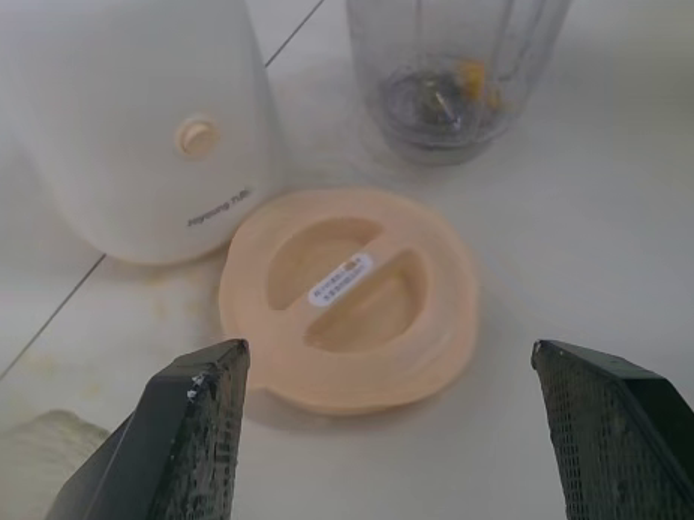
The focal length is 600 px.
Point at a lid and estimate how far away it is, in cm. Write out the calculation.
Pixel: (348, 285)
Endpoints: (220, 313), (477, 288)
Apparent size = sqrt((477 - 220)^2 + (313 - 288)^2) = 258 px
True size ≈ 11.9 cm
Depth = focal length * true size / apparent size = 600 * 11.9 / 258 = 27.7 cm
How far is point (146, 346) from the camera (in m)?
0.29
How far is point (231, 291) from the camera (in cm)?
28.0
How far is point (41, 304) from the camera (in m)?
0.31
